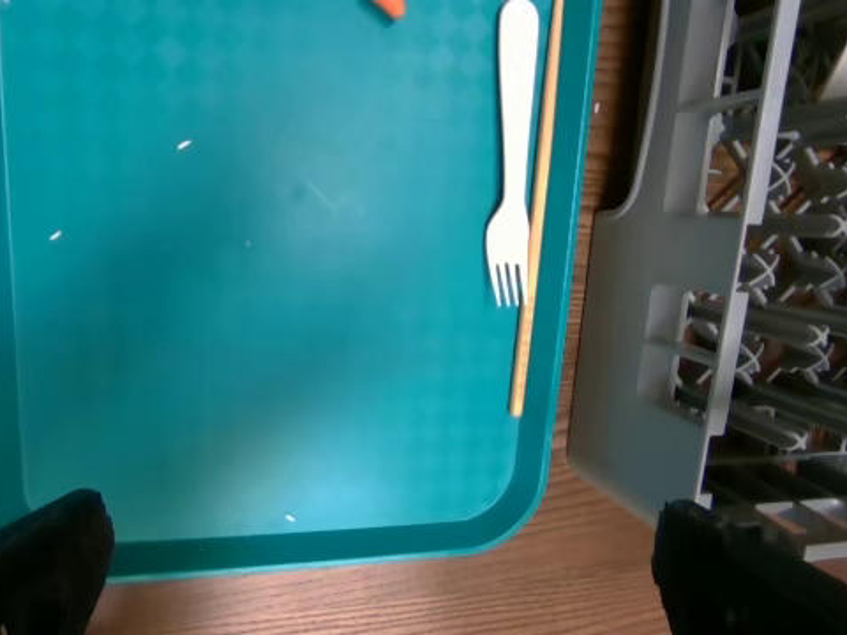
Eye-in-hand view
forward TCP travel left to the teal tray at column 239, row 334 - 196 mm
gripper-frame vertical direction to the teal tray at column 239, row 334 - down
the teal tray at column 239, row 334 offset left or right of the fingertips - 76 mm to the left
